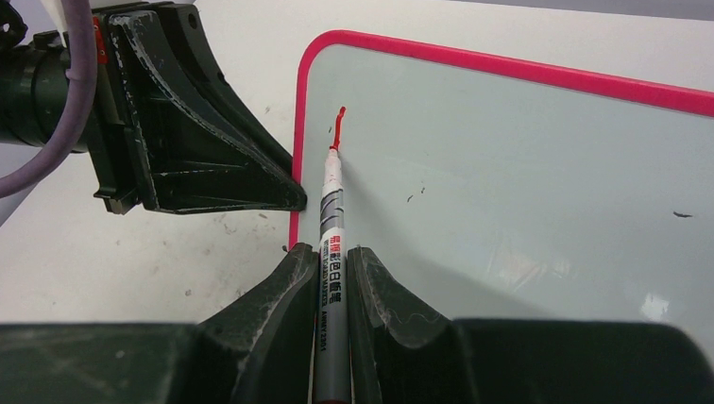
- Distance of the grey marker at x=331, y=262 from the lens? Give it in mm. Roughly is fine.
- Around 130 mm.
- The point at x=226, y=101 — depth? Give it in mm. Roughly is fine.
- Around 214 mm.
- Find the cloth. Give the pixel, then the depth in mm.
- This photo doesn't show any cloth.
